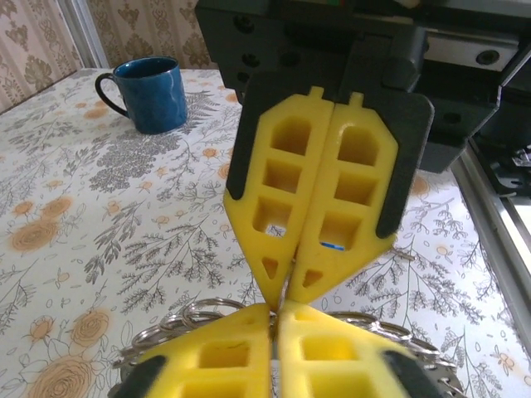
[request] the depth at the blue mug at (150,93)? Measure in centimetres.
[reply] It's about 42.5cm away.
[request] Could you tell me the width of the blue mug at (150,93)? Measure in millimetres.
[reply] Roughly 116mm.
